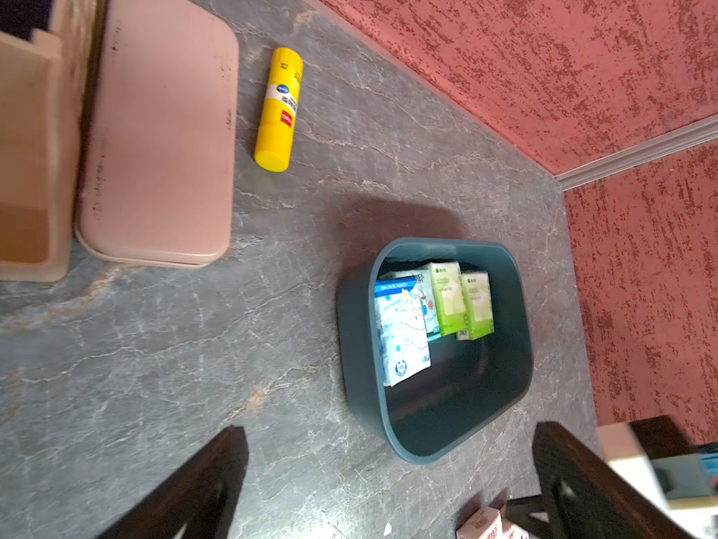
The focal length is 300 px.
**Find the depth of the pale blue pocket tissue pack seen at x=404, y=352.**
The pale blue pocket tissue pack seen at x=404, y=352 appears at a camera distance of 0.232 meters.

**Is the gripper currently to the right of the pale blue pocket tissue pack seen at x=404, y=352, so that it must move left? Reply YES or NO.**
NO

**gripper pushed 0.3 meters where it points... still short of the yellow tube seen at x=273, y=148? Reply YES or NO.**
NO

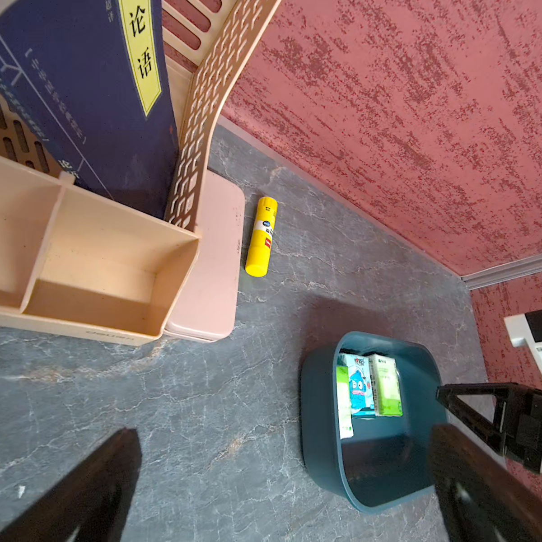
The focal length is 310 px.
**Find the depth of the yellow tube seen at x=266, y=215.**
The yellow tube seen at x=266, y=215 appears at a camera distance of 0.371 meters.

**Is the gripper currently to the right of the yellow tube seen at x=266, y=215, so that it must move left? Reply YES or NO.**
YES

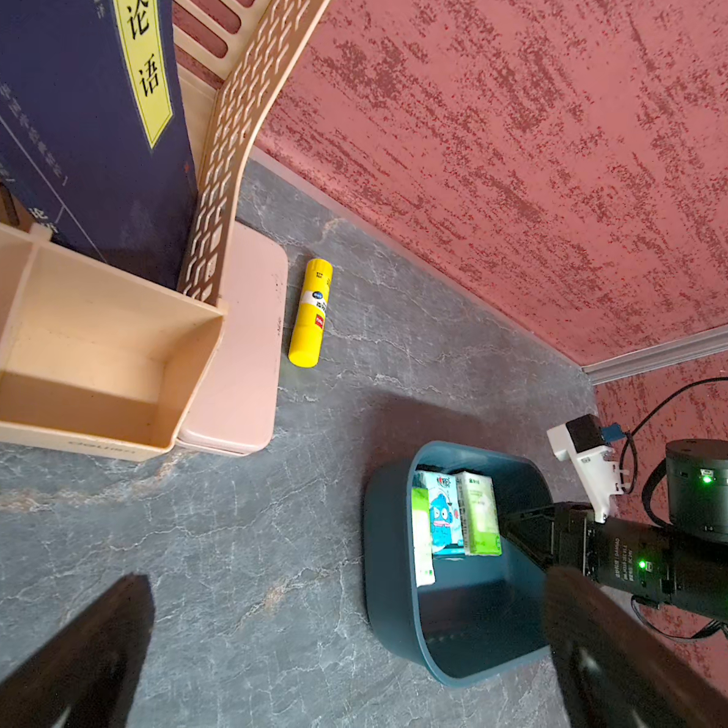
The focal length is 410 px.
**Find the depth of the yellow tube seen at x=318, y=273.**
The yellow tube seen at x=318, y=273 appears at a camera distance of 0.376 meters.

**Is the gripper currently to the right of the yellow tube seen at x=318, y=273, so that it must move left? Reply YES or NO.**
YES

